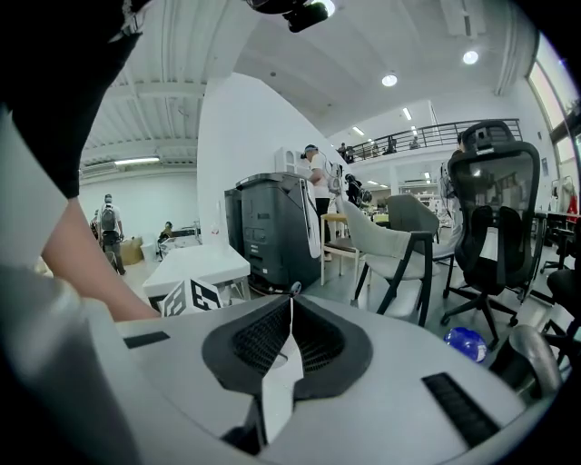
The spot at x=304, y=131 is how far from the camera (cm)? Around 288.4cm.
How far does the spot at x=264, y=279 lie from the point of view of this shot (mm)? The depth is 1134mm.
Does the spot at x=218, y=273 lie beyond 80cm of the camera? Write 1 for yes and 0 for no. 0
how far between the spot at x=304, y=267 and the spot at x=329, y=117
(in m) It's about 7.419m.
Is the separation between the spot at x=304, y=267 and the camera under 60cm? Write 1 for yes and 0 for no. 0
